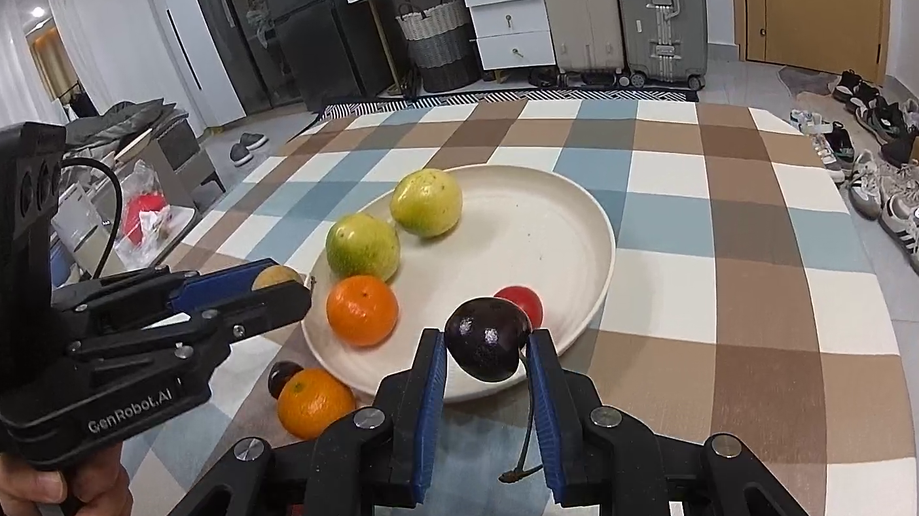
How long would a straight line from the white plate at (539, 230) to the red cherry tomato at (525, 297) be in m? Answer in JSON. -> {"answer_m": 0.084}
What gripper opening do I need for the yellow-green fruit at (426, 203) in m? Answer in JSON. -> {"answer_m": 0.049}
